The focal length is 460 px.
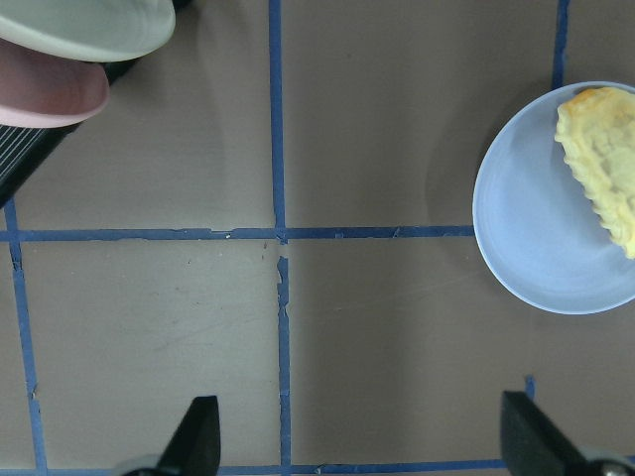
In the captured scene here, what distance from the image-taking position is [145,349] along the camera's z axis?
16.91 inches

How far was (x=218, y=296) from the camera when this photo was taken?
423 mm

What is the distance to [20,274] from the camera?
414mm

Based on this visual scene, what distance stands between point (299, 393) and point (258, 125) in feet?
0.83

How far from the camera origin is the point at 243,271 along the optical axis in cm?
42.0

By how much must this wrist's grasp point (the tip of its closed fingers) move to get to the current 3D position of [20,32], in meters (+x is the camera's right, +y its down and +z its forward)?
(-0.165, -0.163, 0.072)

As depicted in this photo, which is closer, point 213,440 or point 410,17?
point 213,440

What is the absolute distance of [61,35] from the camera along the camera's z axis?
9.71 inches

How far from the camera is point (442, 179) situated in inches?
16.16

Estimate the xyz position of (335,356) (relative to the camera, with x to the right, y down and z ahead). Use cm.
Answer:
(1.5, 11.1, 43.6)

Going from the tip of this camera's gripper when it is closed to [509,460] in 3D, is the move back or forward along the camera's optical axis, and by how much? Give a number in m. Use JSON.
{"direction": "back", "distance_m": 0.021}

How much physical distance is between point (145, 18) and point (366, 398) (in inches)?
14.59

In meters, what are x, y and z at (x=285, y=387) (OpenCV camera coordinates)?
(-0.033, 0.141, 0.440)

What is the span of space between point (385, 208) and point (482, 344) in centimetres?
16.2

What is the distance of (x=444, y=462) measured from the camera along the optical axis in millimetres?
459

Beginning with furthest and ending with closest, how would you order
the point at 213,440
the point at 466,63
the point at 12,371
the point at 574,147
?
the point at 12,371
the point at 466,63
the point at 574,147
the point at 213,440

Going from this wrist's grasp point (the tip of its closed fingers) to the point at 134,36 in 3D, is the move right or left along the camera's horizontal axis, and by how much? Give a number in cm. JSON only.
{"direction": "left", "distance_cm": 13.2}

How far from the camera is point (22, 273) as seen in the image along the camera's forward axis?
414 mm

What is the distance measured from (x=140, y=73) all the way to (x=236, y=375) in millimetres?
282

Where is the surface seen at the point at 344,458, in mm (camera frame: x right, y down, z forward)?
(24, 217, 455)

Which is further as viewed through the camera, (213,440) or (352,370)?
(352,370)

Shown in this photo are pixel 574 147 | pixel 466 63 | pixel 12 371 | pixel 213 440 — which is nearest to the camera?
pixel 213 440

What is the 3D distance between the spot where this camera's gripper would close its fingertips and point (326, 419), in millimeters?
310

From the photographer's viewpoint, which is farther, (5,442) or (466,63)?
(5,442)

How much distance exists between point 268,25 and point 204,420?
342mm

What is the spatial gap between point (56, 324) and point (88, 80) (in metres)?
0.23

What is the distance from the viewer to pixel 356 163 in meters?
0.41
